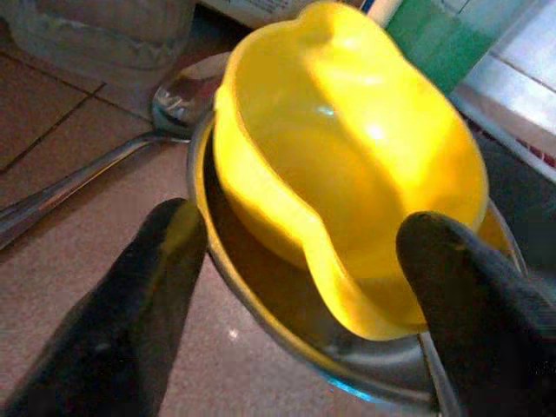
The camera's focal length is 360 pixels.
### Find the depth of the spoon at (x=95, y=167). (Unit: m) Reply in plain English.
The camera is 0.147m from the spoon at (x=95, y=167).

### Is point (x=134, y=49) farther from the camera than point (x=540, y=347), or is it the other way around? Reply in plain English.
Point (x=134, y=49) lies farther out.

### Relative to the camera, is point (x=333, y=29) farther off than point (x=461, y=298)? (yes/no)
yes

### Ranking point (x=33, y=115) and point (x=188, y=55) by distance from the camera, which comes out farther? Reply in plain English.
That's point (x=188, y=55).

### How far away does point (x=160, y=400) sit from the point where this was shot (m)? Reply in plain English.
It's 0.071m away.

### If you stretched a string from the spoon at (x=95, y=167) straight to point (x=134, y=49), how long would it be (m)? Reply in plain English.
0.069m

